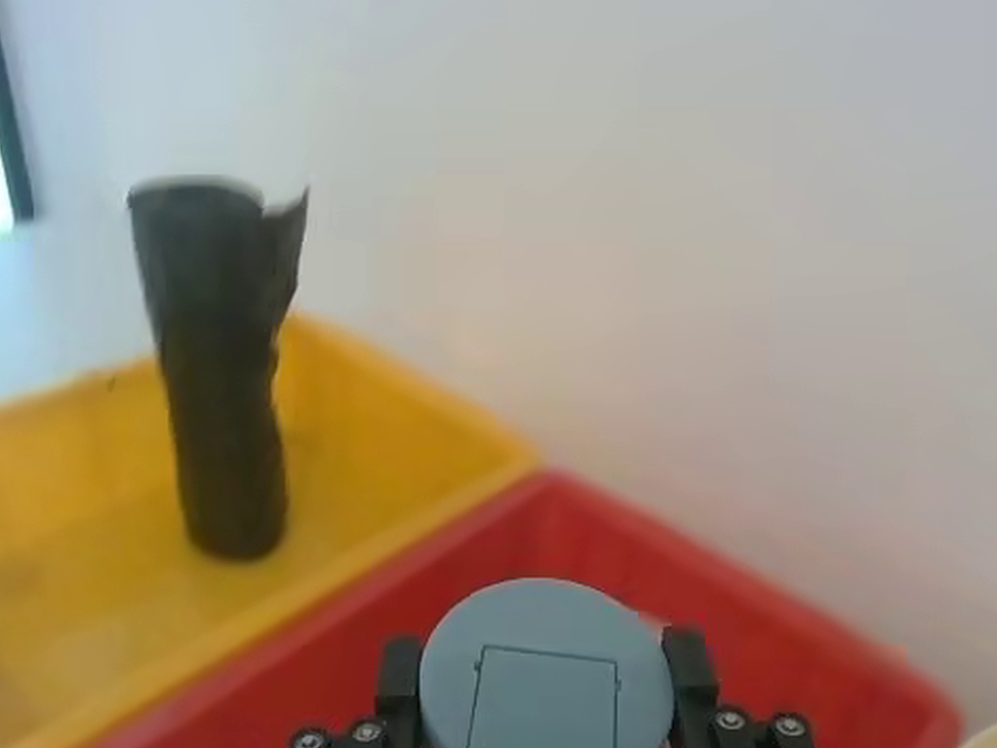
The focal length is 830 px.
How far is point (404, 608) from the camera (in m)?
0.296
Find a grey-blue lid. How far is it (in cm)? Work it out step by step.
Location: (542, 675)
Edge pixels: (420, 701), (672, 701)
Size in the image = 672 - 420 = 252 px
True size ≈ 4.5 cm
Distance from the camera = focal length * true size / size in the image = 830 * 4.5 / 252 = 14.8 cm
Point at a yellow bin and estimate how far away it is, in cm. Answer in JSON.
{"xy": [26, 593], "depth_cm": 35.0}
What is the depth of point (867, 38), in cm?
27.6
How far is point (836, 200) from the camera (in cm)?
30.3
